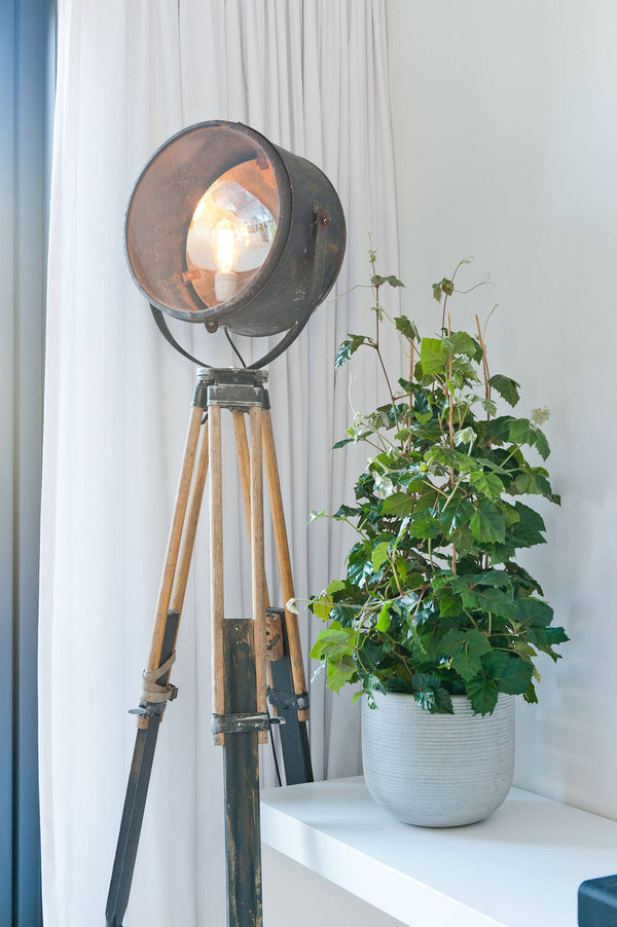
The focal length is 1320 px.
Is the width of the black metal tripod leg near 290,713 above 0.1 meters?
no
the light grey pot near 437,759, width
I need it in m. Number only.
0.25
Is the width of the green leafy plant near 440,530 above 0.72 meters?
no
Before I do anything, I need to know how wide the rusted lamp dome is. I need it in m. Number only.
0.40
What does the green leafy plant near 440,530 measure lengthwise, in m? Number only.
0.75
